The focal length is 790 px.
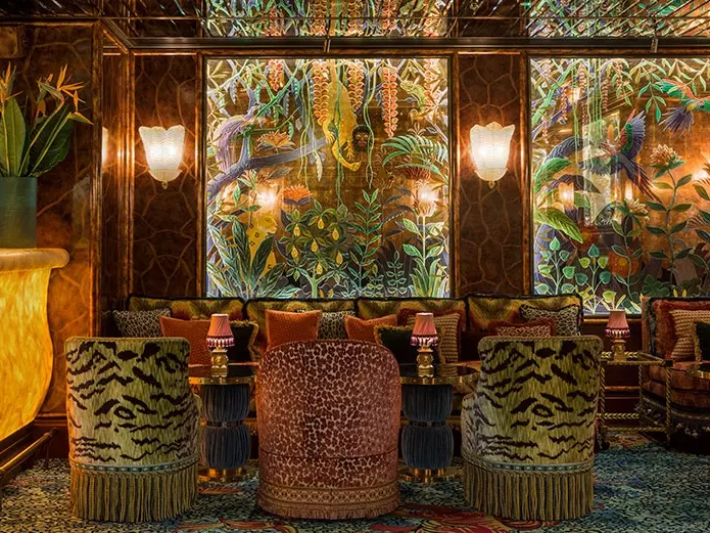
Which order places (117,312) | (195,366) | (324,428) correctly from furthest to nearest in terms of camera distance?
(117,312) → (195,366) → (324,428)

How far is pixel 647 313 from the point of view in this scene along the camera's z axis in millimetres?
6317

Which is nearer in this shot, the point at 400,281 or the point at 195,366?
the point at 195,366

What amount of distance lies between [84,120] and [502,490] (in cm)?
336

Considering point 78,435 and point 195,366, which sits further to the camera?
point 195,366

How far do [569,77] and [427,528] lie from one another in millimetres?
4326

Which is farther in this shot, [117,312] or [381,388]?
[117,312]

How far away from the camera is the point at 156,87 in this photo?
6.58 metres

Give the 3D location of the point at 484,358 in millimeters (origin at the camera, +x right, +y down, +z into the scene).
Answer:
(632, 448, 3871)

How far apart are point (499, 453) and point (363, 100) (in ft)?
11.9

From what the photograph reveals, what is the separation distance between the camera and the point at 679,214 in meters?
6.73

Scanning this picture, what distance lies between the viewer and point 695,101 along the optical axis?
6.73 meters

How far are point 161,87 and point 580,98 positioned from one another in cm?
352

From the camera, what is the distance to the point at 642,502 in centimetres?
423

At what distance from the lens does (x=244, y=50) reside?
6559 mm

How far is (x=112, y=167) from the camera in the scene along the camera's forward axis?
604cm

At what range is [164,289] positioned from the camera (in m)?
6.55

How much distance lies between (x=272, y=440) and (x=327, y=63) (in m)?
3.76

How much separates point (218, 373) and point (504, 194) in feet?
10.5

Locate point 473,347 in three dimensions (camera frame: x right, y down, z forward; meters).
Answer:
(0.89, 0.61, 5.95)

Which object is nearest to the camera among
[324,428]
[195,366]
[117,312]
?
[324,428]

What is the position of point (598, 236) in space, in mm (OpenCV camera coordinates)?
(2051, -250, 6705)

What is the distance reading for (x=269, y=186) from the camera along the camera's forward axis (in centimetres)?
659
